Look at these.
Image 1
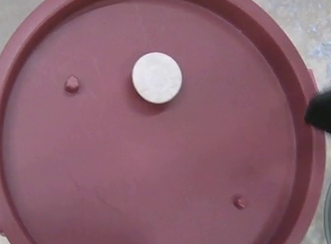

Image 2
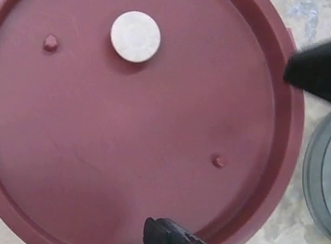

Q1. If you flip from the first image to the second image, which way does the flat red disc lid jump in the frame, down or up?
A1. Up

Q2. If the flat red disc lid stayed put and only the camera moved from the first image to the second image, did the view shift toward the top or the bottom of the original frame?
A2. The bottom

